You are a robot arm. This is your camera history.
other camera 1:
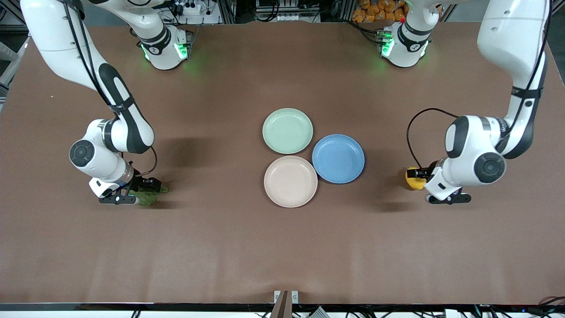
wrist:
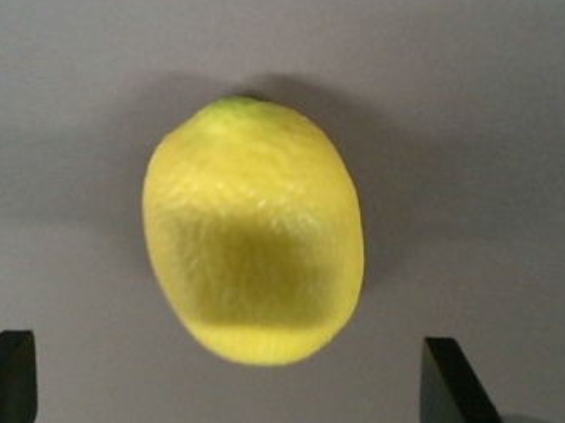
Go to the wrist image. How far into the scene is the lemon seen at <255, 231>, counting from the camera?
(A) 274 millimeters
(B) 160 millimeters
(B) 160 millimeters
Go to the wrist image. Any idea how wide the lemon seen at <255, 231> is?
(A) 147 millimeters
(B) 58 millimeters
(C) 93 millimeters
(B) 58 millimeters
